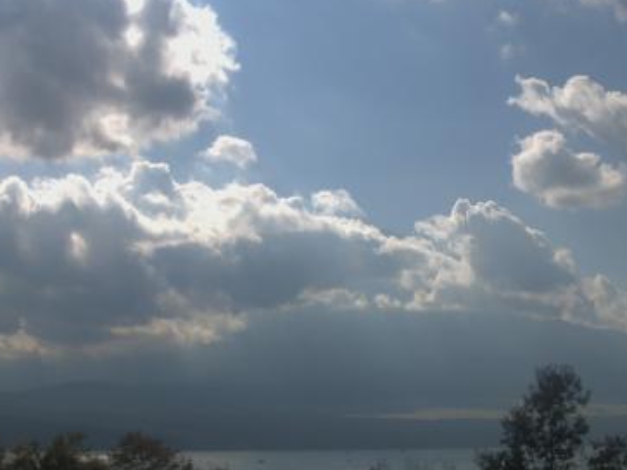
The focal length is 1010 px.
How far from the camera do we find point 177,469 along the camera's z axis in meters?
31.5

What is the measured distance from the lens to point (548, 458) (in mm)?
35492

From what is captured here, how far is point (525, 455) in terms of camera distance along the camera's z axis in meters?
35.7

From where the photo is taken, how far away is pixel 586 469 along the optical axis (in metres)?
35.8

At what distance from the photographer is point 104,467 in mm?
31848

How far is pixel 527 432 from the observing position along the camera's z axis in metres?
36.0

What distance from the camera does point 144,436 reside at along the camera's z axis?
44.5 metres

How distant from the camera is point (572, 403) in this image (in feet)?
119
